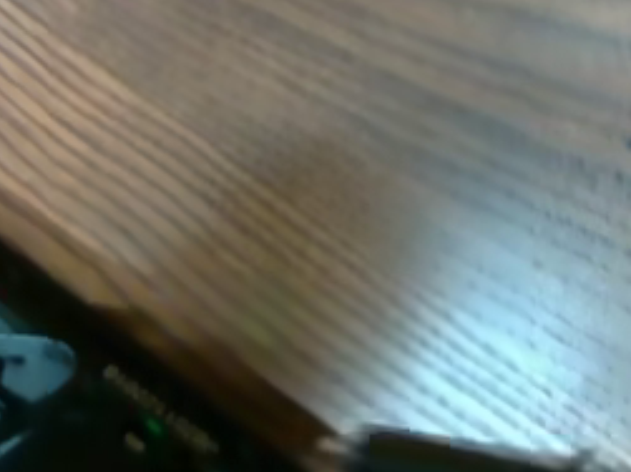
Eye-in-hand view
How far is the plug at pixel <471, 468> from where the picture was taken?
Close to 255 millimetres.
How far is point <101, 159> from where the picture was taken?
Close to 277 millimetres.
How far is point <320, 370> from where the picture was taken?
Close to 267 millimetres.
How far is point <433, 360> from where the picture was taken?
Close to 248 millimetres.
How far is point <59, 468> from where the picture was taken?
Close to 236 millimetres.
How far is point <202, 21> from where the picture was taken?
Close to 244 millimetres.
